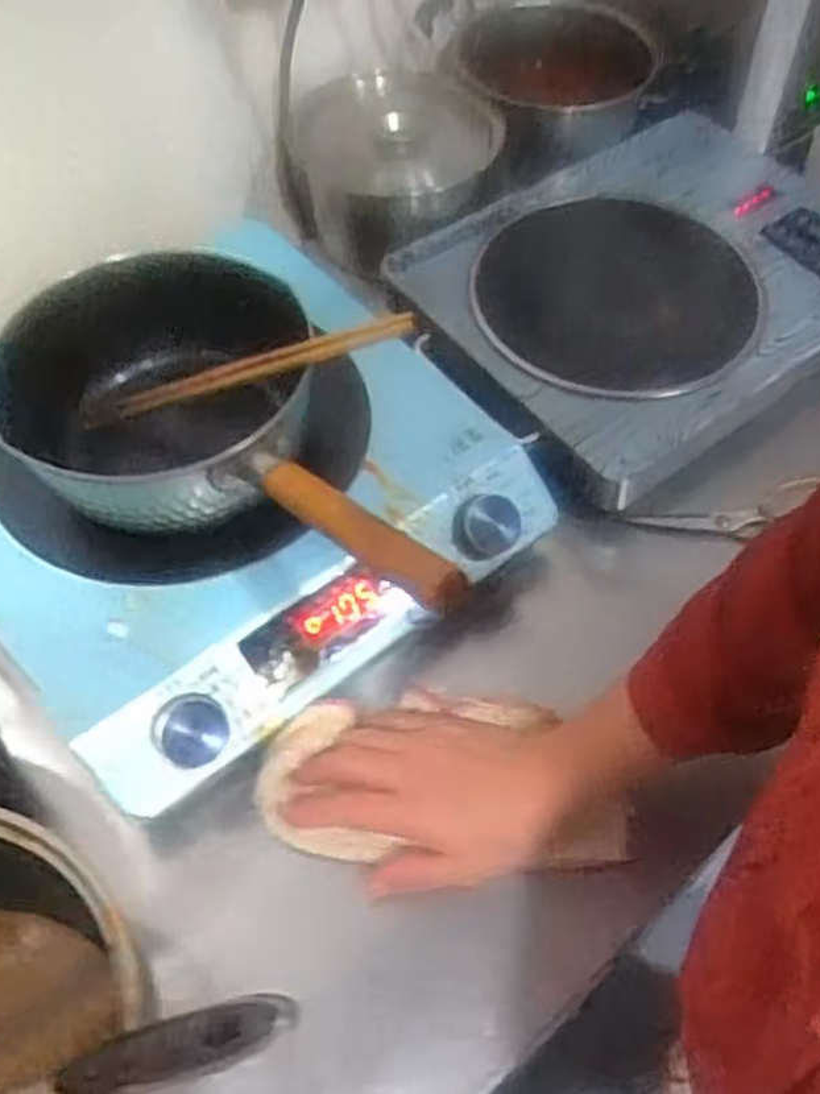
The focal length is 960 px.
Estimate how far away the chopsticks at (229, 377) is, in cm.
58.2
